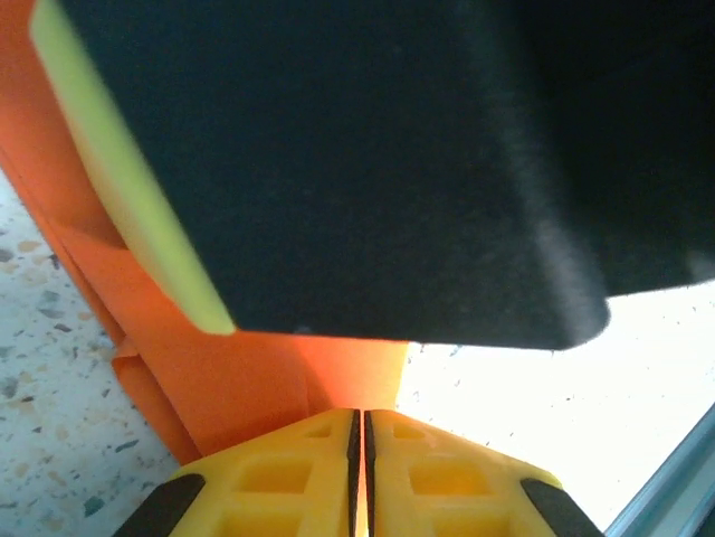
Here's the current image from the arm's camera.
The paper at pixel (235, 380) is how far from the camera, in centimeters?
About 8.4 cm from the camera.
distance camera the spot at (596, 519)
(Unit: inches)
I'd estimate 6.5 in.
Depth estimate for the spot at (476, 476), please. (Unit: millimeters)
Looks like 64 mm.
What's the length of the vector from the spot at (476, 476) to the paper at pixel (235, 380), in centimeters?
Best guess: 4.7 cm.
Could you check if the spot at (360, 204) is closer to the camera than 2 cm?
no
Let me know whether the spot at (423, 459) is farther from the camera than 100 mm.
no
